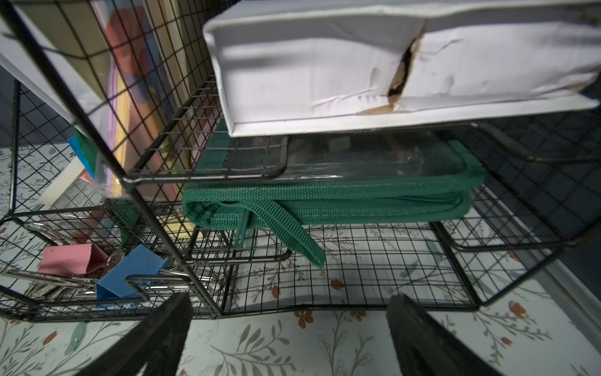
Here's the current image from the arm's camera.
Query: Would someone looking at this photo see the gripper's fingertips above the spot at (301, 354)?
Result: yes
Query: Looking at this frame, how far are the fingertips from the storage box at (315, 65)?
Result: 96 mm
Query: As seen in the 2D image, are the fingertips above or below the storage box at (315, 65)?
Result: below
